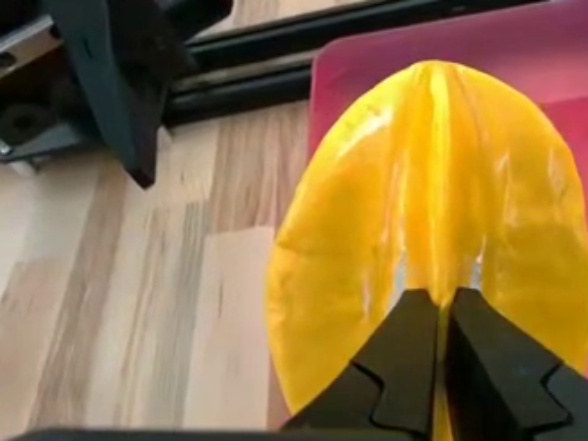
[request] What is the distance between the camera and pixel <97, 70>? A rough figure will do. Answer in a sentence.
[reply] The camera sees pixel <97, 70> at a depth of 0.18 m.
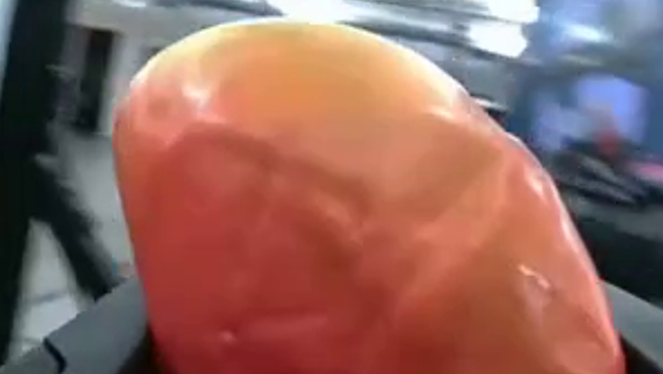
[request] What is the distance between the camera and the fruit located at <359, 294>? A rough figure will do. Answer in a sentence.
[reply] The camera sees the fruit located at <359, 294> at a depth of 0.07 m.
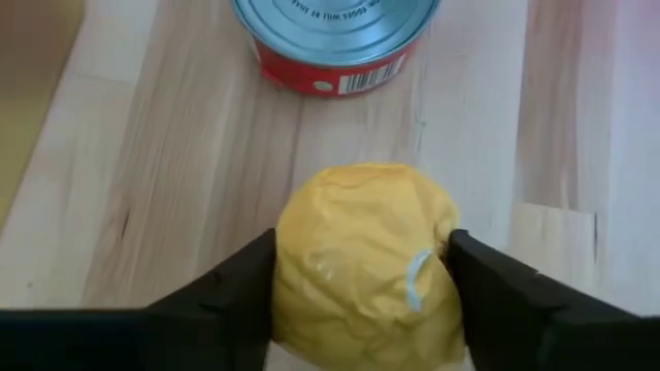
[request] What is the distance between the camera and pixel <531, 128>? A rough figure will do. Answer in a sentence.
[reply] The camera sees pixel <531, 128> at a depth of 0.15 m.
